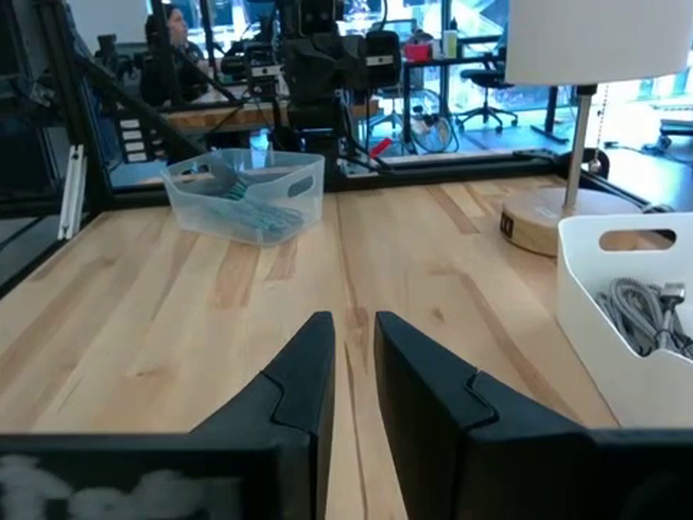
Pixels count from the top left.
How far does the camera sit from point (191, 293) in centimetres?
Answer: approximately 46.9 centimetres
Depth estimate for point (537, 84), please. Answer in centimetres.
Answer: approximately 44.4 centimetres
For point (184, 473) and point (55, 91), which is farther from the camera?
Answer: point (55, 91)
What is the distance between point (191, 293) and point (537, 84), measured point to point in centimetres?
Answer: approximately 39.0 centimetres
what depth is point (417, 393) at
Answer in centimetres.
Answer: approximately 7.5 centimetres
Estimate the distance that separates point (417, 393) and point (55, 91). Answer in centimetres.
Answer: approximately 76.0 centimetres
